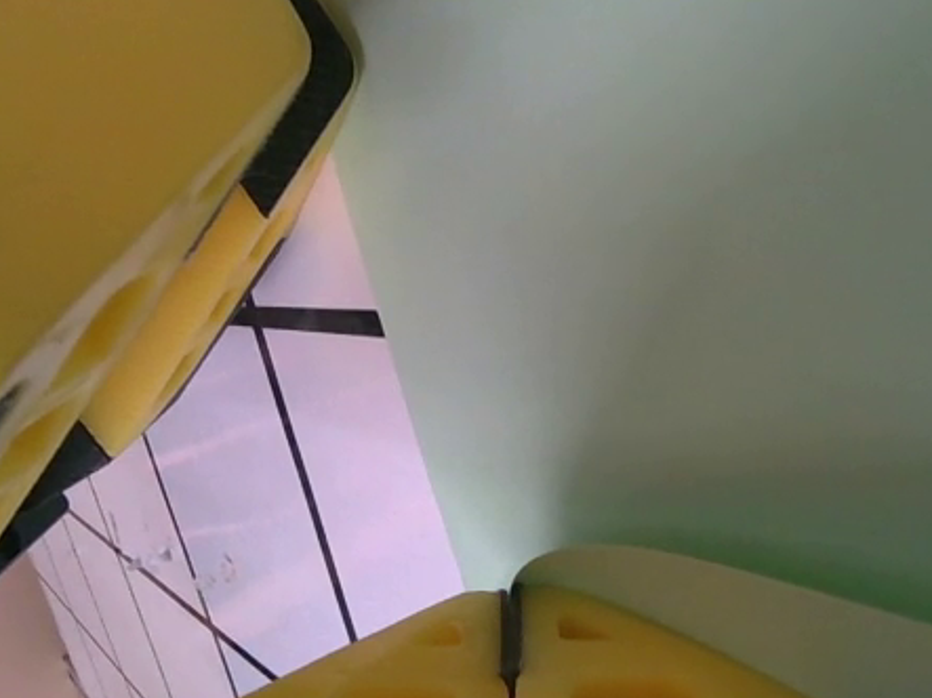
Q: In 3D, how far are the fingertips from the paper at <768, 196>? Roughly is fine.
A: Around 6 cm to the paper at <768, 196>.
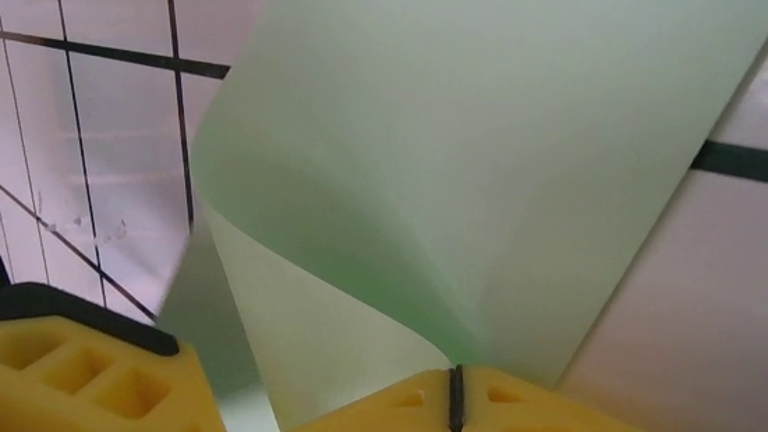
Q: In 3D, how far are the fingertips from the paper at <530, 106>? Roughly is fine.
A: Around 5 cm to the paper at <530, 106>.
